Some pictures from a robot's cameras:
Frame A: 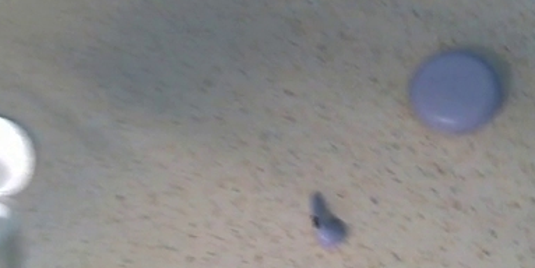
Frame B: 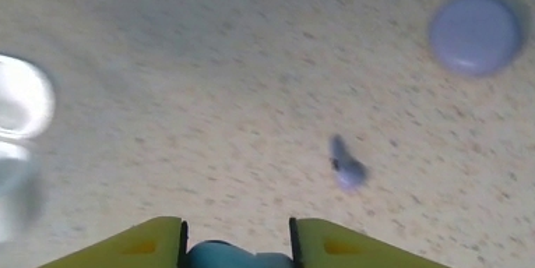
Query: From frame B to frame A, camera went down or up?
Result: up
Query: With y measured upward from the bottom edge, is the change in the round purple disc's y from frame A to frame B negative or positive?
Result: positive
